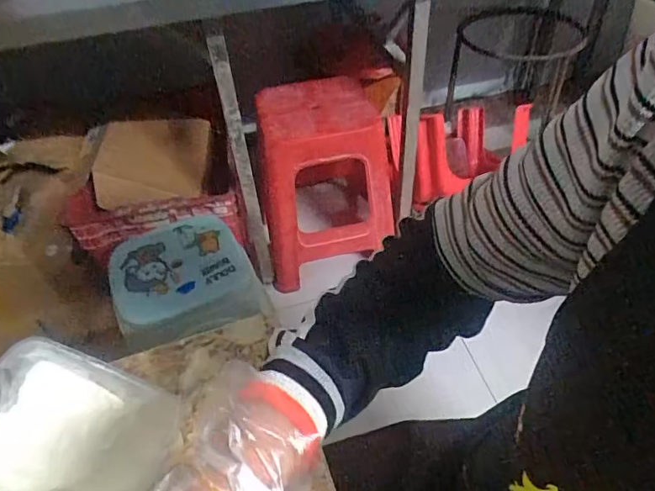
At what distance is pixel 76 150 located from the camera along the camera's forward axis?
1.268 meters

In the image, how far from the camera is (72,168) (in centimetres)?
111.7

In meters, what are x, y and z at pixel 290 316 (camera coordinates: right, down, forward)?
(-0.094, 0.179, 1.192)

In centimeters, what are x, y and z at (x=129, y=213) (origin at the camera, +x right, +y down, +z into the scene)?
(-44.1, -7.0, 105.1)

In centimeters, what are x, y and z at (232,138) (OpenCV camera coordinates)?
(-18.8, -21.1, 93.2)

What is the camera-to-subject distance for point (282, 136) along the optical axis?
95.6 cm

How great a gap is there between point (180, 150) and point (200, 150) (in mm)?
55

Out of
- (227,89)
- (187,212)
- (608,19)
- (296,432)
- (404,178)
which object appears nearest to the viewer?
(296,432)

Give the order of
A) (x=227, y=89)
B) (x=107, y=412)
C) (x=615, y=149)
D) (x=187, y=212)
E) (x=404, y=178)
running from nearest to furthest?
(x=615, y=149), (x=107, y=412), (x=227, y=89), (x=187, y=212), (x=404, y=178)

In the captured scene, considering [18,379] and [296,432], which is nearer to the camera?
[296,432]

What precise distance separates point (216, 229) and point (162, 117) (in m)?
0.425

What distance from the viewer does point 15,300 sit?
3.400 feet

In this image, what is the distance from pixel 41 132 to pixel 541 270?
1258 millimetres

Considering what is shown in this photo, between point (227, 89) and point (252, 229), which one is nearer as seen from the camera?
point (227, 89)

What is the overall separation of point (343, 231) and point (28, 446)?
80.4 cm

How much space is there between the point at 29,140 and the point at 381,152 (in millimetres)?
908

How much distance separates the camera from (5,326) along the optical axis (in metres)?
1.077

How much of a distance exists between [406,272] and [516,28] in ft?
5.555

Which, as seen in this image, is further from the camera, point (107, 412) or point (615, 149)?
point (107, 412)

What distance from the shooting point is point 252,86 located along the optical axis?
42.94 inches

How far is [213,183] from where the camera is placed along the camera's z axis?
1.438 m

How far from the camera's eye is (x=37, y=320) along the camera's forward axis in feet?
3.536

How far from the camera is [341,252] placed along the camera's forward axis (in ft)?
3.837
